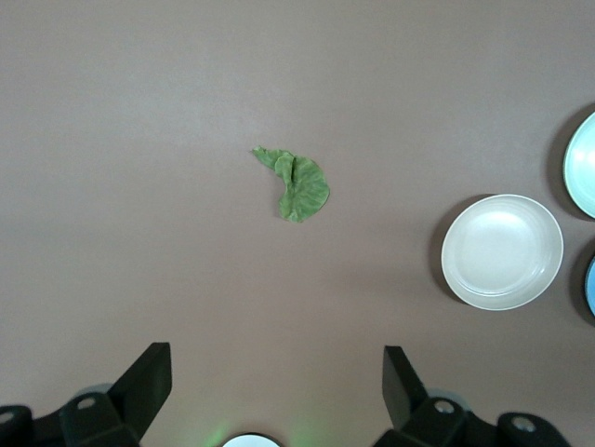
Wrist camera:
Query: What depth would a depth sensor at the camera report for the spot at (140, 209) (centimetres)?
Result: Approximately 62.9 centimeters.
Query: Tell me the distance between the spot at (516, 126) and the spot at (356, 149). I need it in centimetres.
Result: Roughly 26.0 centimeters.
Query: Give the depth of the spot at (356, 149) relative to the camera. I need it in centimetres.
Result: The camera is 59.6 centimeters from the spot at (356, 149).
Query: Estimate depth: the spot at (408, 251). I need it in centimetres.
Result: Roughly 62.2 centimeters.
Query: i need the depth for the spot at (437, 110)
I need it in centimetres.
Result: The spot at (437, 110) sits about 58.0 centimeters away.
Query: Depth estimate for the spot at (516, 126), please. I need it in centimetres.
Result: That's 57.9 centimeters.
Query: Would you say the spot at (441, 91) lies more than 40 centimeters from where the camera is? Reply YES or NO.
Result: YES
Query: Would you say the spot at (286, 267) lies more than 40 centimeters from where the camera is? Reply YES or NO.
Result: YES
